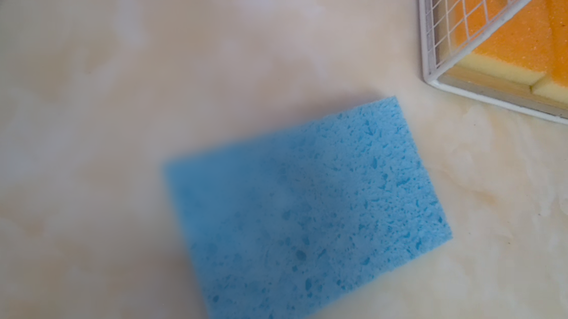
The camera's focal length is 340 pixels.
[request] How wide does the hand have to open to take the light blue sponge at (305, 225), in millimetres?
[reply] about 74 millimetres
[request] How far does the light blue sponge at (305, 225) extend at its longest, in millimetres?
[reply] about 118 millimetres
